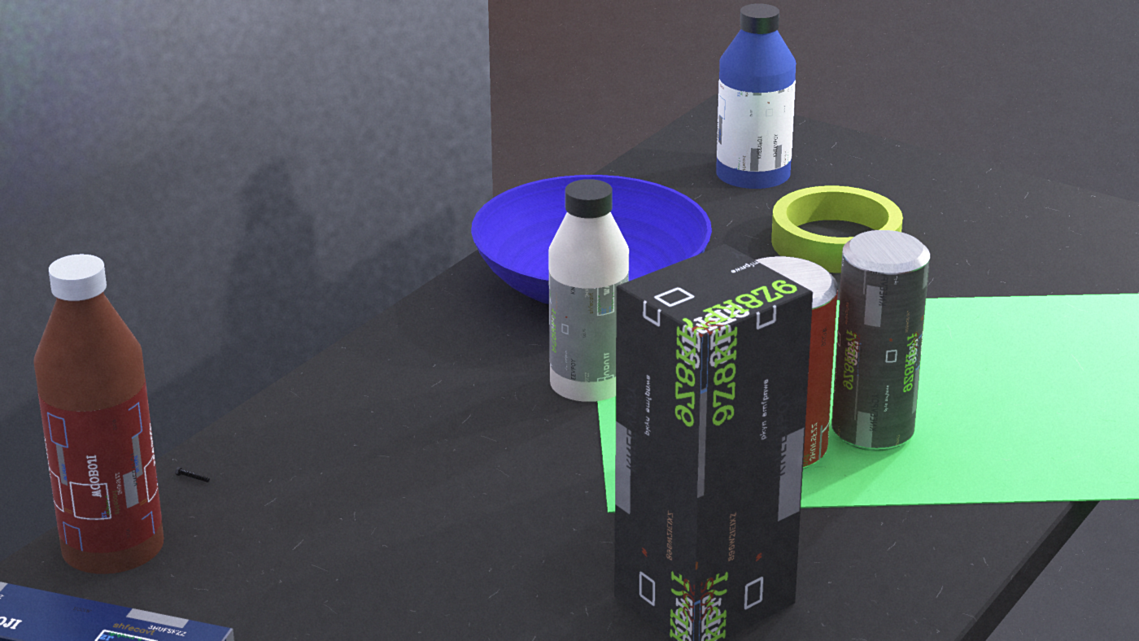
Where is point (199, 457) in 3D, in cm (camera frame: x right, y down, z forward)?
(-23.4, 8.7, 137.7)

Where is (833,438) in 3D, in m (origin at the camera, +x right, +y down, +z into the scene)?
(0.169, 0.075, 1.392)

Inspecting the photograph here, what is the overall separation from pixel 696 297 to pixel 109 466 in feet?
1.16

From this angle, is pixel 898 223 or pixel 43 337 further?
pixel 898 223

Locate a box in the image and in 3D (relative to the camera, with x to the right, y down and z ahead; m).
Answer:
[709,442], at (0.073, 0.064, 1.137)

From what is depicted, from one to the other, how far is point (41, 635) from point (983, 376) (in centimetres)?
64.6

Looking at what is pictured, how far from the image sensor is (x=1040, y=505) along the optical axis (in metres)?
1.33

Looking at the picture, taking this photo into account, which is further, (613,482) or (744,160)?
(744,160)

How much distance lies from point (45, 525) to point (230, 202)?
29.5cm

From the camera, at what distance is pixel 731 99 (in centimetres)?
168.2

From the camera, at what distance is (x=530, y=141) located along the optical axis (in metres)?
3.59

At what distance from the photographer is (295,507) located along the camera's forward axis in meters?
1.33

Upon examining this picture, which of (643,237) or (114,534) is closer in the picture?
(114,534)

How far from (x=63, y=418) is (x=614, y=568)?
321mm

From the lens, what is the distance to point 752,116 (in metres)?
1.68

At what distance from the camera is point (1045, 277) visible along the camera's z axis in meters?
1.58

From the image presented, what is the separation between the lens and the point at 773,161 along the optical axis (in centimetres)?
170.2

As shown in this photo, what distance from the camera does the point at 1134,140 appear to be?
358.1cm
